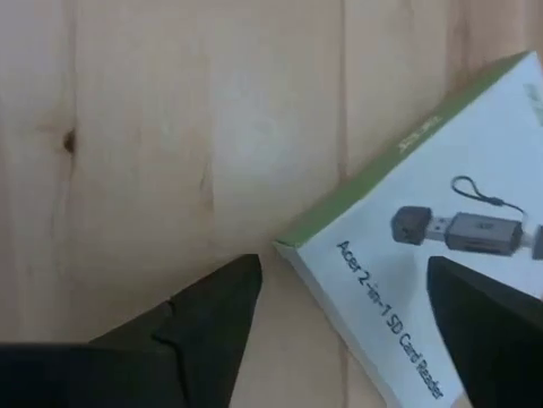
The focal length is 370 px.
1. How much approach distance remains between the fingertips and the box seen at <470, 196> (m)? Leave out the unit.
0.007
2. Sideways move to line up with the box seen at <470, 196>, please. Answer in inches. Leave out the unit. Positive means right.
1.5
